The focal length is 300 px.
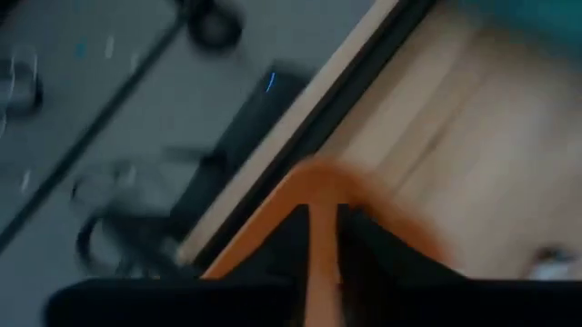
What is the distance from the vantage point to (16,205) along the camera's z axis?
47.92 inches

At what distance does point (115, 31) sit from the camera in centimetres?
128.0

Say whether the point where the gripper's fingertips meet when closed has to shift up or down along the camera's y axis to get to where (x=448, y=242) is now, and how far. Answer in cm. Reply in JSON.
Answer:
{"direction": "down", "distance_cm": 3.3}

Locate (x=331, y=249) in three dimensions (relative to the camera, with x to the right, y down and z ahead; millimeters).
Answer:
(27, 59, 210)

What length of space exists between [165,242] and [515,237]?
0.810 feet

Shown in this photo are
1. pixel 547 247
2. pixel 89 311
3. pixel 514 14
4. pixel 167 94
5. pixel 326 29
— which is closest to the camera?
pixel 89 311

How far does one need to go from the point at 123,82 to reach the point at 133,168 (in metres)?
0.381

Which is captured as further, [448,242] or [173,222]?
[173,222]

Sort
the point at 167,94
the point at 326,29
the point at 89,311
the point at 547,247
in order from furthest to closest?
the point at 167,94 > the point at 326,29 > the point at 547,247 > the point at 89,311

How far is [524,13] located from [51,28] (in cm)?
181.7

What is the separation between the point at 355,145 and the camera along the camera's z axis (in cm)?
22.3

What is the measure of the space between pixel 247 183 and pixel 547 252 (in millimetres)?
206

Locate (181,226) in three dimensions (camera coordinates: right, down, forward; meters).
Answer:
(-0.097, 0.052, 0.255)

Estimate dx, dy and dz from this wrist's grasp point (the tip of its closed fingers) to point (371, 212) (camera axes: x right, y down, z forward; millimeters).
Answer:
(42, 11, 85)

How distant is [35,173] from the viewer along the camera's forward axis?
1.226m

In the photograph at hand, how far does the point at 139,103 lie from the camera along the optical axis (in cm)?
118.4

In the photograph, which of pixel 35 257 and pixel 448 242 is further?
pixel 35 257

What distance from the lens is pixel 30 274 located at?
114.4cm

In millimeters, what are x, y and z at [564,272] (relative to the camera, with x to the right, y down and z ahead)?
(172, 67, 185)

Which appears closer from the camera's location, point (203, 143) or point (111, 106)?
point (203, 143)

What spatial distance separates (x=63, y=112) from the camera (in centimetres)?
125.5

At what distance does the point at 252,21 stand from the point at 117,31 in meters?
0.622

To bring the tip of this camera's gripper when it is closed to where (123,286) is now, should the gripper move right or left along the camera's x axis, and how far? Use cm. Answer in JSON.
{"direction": "left", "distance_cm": 3.0}

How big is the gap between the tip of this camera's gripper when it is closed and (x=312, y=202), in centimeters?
8.6

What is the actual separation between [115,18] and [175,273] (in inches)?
58.94

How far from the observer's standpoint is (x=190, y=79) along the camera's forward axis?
115.7cm

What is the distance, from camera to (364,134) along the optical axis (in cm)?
22.3
